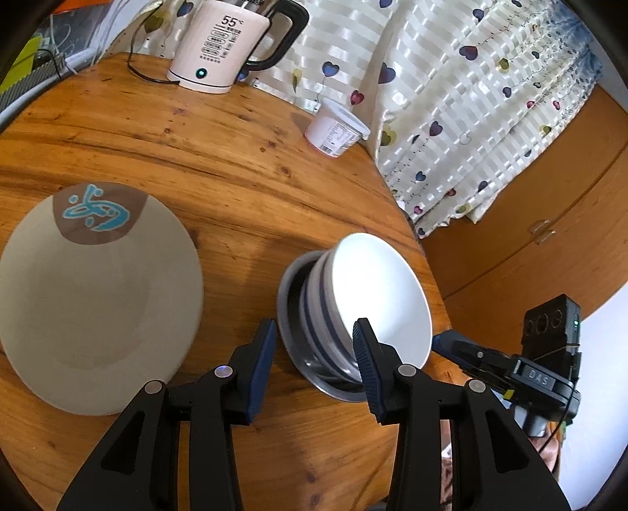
please estimate depth for the point at (417, 261)
Tell me briefly.

Around 17.0 inches.

does the camera sit more than 80 inches from the point at (420, 225)

Nope.

The point at (495, 148) — depth? Answer in a sentence.

It's about 26.4 inches away.

depth of the point at (447, 78)
Tell me briefly.

18.1 inches or so.

What is the depth value of the point at (486, 429)? Tell me briefly.

1.7 inches, roughly.

Between the point at (367, 146) and the point at (420, 225), how far is it? Tell me briefly.

Straight line: 20.6 inches.

